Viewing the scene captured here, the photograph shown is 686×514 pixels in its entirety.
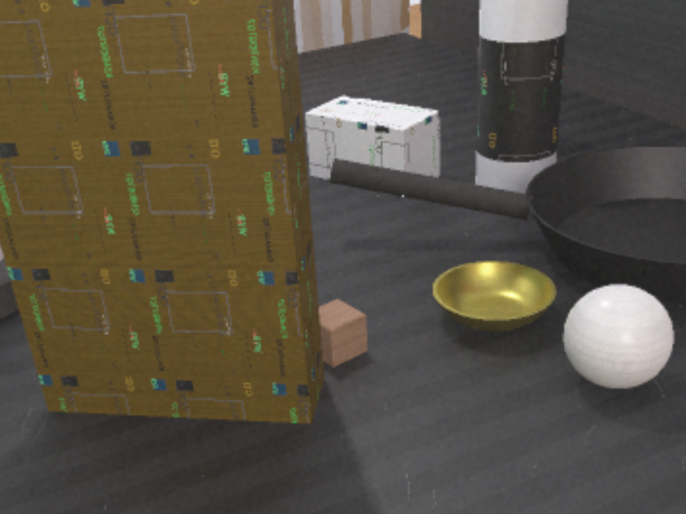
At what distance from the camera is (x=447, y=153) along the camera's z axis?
97.5 centimetres

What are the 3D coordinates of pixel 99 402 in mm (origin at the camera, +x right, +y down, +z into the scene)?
(-164, 98, 572)

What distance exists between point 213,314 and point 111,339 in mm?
74

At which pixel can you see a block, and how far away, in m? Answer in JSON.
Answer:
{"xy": [343, 333], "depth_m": 0.606}

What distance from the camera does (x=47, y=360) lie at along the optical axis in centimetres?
56.2

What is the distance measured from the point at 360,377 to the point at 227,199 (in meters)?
0.177

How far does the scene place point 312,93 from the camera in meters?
1.214

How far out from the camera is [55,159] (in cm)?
49.3

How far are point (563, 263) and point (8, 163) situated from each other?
0.440 meters

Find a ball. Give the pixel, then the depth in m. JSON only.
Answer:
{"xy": [619, 337], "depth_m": 0.535}

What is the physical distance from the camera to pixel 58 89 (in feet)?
1.553

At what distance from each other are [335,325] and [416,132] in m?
0.318

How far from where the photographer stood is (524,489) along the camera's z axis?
19.33 inches

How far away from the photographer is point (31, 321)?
54.9 cm

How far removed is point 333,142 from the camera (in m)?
0.902

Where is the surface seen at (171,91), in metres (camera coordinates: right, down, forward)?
(-0.091, -0.087, 0.465)

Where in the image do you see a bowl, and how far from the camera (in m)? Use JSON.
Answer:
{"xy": [493, 294], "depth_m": 0.682}

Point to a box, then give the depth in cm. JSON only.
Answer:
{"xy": [145, 174], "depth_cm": 49.0}
